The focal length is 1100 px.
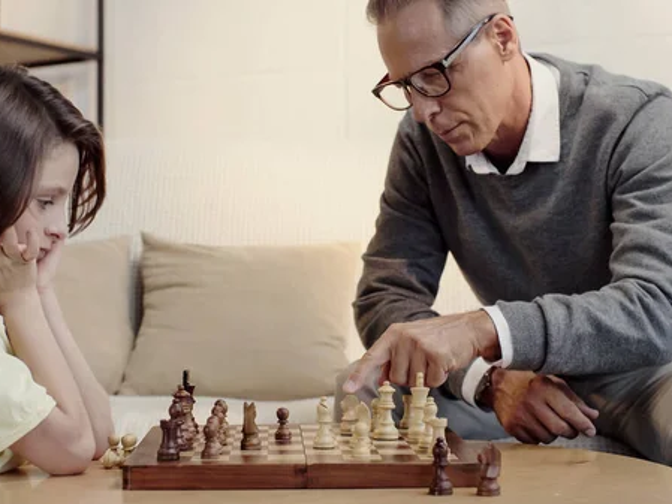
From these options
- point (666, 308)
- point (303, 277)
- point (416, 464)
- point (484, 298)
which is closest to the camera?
point (416, 464)

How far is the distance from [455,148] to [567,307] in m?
0.42

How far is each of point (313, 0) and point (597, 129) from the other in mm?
1648

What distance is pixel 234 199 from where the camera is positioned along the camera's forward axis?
2.87 m

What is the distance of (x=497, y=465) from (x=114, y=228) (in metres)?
1.82

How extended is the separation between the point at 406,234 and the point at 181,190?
3.00 ft

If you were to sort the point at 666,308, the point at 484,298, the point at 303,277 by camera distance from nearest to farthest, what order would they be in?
the point at 666,308, the point at 484,298, the point at 303,277

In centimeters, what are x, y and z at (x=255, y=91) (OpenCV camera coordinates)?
(-26, -51, 349)

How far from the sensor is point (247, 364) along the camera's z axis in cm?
251

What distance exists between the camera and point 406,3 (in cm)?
188

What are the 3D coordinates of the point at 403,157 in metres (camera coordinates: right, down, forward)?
(0.14, -0.19, 2.21)

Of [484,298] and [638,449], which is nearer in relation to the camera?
[638,449]

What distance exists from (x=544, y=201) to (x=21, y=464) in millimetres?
1021

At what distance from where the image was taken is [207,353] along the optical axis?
8.34 ft

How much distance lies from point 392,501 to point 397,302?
2.96 ft

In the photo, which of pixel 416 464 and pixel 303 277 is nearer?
pixel 416 464

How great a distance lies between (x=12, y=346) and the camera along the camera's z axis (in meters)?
1.46

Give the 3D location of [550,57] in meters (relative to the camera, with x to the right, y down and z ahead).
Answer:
(0.42, -0.38, 2.13)

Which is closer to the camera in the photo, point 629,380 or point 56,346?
point 56,346

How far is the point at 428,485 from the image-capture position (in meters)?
1.27

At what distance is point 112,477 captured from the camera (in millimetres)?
1386

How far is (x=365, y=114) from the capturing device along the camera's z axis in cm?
332

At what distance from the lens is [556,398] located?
5.65 ft
